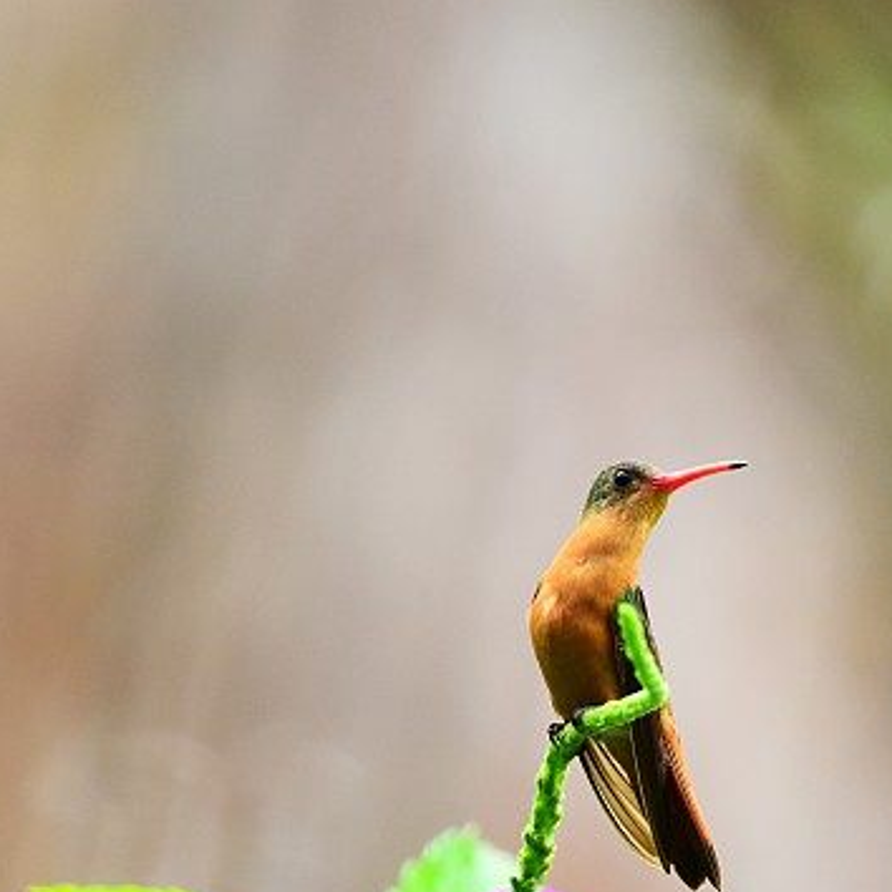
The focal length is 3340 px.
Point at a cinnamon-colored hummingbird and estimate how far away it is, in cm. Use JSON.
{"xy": [606, 666], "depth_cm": 67.9}
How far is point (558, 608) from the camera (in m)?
0.679
